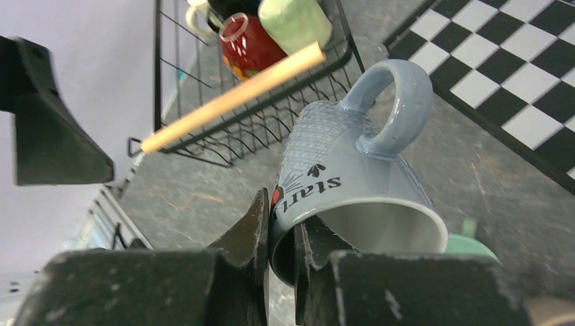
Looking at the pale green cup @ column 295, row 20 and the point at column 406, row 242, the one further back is the pale green cup @ column 295, row 20.
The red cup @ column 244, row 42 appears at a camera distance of 46.7 cm.
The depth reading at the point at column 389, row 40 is 41.2 cm.
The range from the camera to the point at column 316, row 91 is 47.0 cm.
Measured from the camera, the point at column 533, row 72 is 31.3 cm away.
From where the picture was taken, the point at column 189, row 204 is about 57.8 cm away.
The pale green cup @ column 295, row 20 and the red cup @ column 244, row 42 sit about 9.4 cm from each other.
